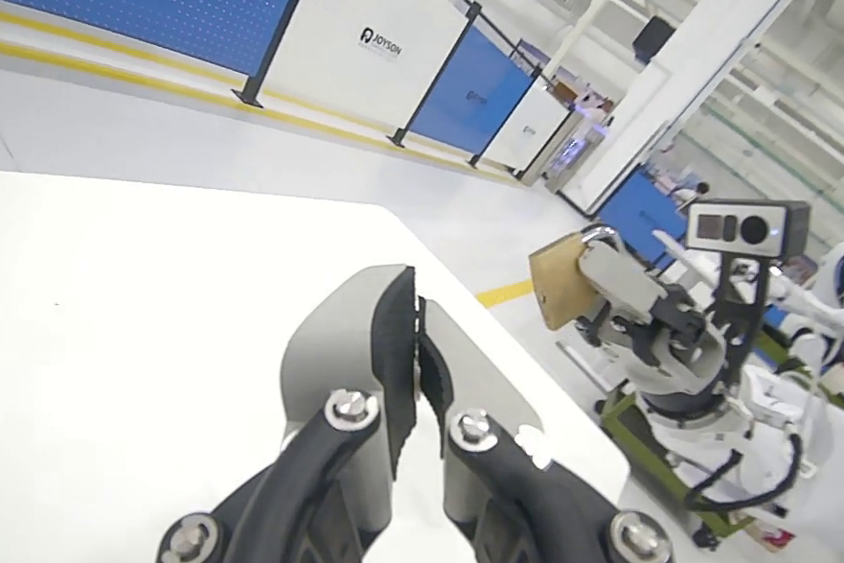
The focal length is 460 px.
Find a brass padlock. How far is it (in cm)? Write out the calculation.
Location: (558, 283)
Opposite edges: (551, 242), (578, 319)
Span in pixels = √((578 − 551)² + (319 − 242)²) = 82 px
Physical span ≈ 4.7 cm
Depth = focal length × physical span / span in pixels = 460 × 4.7 / 82 = 26.4 cm
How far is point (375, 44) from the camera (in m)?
2.869
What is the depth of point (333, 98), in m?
2.976
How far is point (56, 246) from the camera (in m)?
0.363
